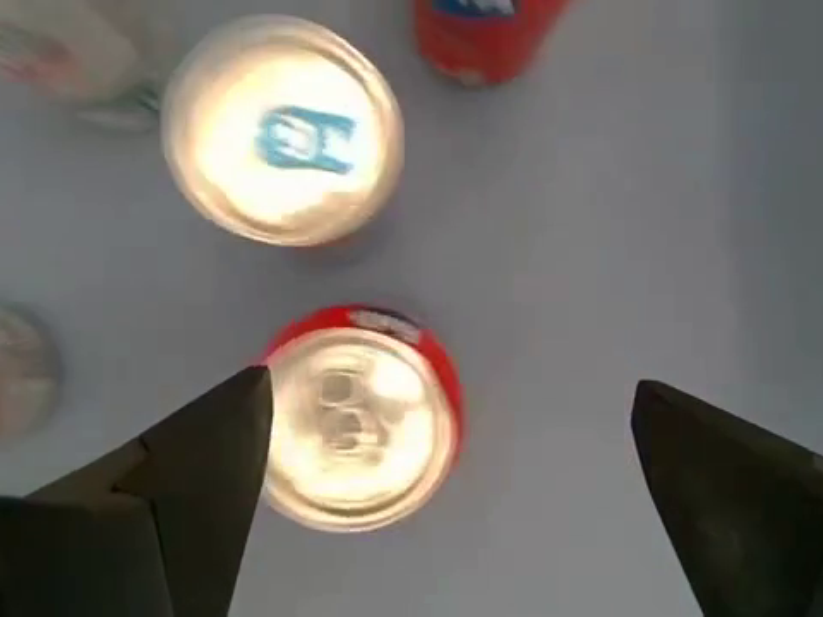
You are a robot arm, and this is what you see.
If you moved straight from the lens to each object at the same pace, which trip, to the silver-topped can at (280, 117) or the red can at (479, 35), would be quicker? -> the silver-topped can
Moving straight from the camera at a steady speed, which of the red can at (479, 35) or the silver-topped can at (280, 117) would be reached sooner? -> the silver-topped can
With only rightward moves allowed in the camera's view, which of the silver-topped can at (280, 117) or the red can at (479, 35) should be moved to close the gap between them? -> the silver-topped can
